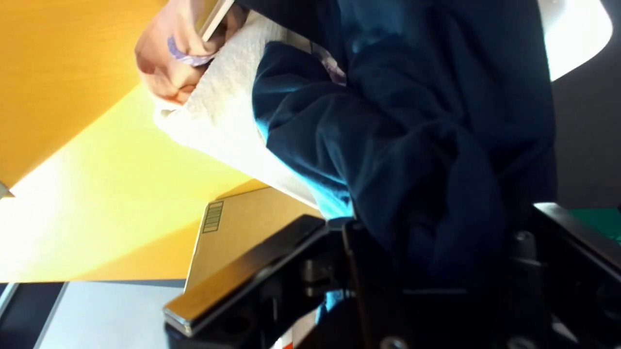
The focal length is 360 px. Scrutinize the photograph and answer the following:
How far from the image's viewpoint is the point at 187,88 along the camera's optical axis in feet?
1.213

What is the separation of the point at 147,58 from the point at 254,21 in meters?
0.116

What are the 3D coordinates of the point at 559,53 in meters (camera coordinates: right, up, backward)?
(0.268, 0.131, -0.383)

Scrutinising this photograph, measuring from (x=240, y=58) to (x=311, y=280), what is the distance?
0.279 meters

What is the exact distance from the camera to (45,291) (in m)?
2.150

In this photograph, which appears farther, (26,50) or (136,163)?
(136,163)

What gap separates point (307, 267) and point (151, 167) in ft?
2.309

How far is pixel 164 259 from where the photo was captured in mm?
1071

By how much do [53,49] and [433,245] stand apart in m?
0.634

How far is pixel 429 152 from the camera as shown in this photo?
0.387ft

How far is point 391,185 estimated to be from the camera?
0.380 feet

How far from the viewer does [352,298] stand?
9.3 centimetres

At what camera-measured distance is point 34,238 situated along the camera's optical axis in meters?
0.995

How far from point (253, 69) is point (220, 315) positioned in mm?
300

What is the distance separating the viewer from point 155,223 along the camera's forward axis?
2.979ft

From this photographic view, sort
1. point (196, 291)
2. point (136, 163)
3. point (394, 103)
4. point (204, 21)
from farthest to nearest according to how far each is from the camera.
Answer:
point (136, 163) → point (204, 21) → point (394, 103) → point (196, 291)

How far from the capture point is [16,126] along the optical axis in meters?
0.660

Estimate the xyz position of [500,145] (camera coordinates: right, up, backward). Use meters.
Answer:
(0.076, 0.012, -0.143)

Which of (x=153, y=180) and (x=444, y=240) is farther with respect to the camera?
(x=153, y=180)

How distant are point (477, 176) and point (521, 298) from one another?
0.040 meters

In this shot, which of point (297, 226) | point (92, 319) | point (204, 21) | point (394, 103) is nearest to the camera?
point (297, 226)

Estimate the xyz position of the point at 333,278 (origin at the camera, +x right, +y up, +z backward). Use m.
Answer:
(0.008, -0.036, -0.124)
